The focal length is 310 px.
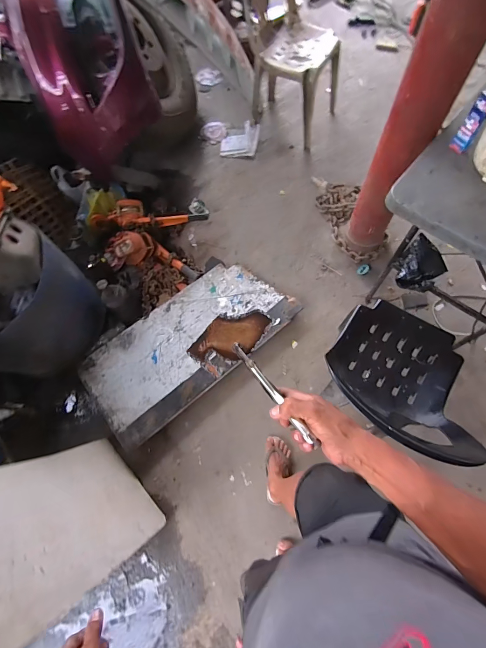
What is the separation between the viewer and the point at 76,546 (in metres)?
0.956

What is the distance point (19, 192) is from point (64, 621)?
204.3 cm

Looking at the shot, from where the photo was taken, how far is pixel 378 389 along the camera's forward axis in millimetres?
1056

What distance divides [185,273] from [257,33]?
1.333m

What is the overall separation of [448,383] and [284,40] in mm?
2019

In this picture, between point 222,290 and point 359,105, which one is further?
point 359,105

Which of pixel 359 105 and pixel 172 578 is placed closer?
pixel 172 578

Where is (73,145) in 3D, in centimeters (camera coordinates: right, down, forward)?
(-87.3, -92.3, 162.4)

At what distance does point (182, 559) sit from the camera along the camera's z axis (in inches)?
50.07

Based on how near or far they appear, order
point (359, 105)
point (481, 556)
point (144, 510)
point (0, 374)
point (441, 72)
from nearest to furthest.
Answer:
point (481, 556), point (441, 72), point (144, 510), point (0, 374), point (359, 105)

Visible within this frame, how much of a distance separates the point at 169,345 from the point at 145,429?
390 millimetres

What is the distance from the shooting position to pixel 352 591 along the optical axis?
0.313 metres

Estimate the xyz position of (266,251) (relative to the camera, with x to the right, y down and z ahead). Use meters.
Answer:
(0.132, -0.412, 1.797)

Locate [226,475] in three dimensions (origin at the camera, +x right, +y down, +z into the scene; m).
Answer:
(-0.072, 0.656, 1.363)

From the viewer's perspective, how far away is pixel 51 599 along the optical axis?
808mm

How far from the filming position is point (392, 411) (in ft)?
3.286

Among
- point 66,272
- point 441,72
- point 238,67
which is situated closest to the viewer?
point 441,72

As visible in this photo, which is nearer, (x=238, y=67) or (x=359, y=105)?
(x=238, y=67)

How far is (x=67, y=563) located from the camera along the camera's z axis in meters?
0.900

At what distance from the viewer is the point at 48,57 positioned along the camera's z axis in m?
1.334

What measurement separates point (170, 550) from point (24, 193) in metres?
1.944

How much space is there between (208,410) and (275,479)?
0.400m

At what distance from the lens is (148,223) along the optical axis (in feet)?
5.675
